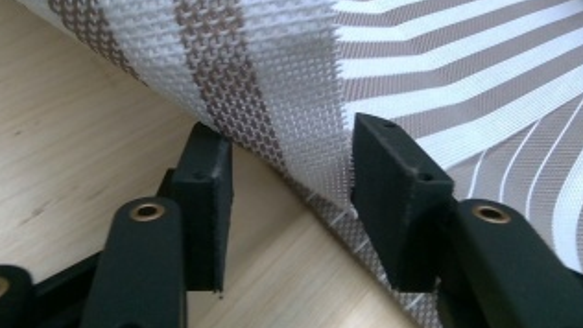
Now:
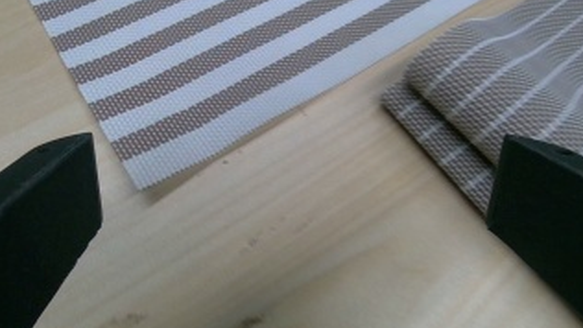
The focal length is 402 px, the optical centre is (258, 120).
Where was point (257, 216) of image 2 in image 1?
[46, 186]
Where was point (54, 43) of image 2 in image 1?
out of view
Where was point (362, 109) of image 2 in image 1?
hidden
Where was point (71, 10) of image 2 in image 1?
out of view
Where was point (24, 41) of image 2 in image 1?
out of view
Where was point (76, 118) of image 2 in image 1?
out of view
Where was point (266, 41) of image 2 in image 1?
hidden
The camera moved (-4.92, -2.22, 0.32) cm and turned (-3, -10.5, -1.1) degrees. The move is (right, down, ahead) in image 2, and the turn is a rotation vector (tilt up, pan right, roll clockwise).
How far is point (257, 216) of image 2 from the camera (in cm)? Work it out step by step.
In image 1: (46, 186)
Lens distortion: small
With the camera's turn undone = (46, 186) rotated by (3, 10.5, 1.1) degrees = (133, 157)
Disparity in x = 133 - 257 = -124 px
Pixels from centre = 133 - 258 = -125 px
Depth = (focal length * move right - pixels from centre * move ahead) / disparity = (402 * (-4.92) - (-125) * 0.32) / (-124) = (-1977.84 - (-40)) / (-124) = -1937.84 / (-124) = 15.6 cm
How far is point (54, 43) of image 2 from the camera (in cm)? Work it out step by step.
In image 1: out of view, so can't triangulate
Depth ~ 18.8 cm
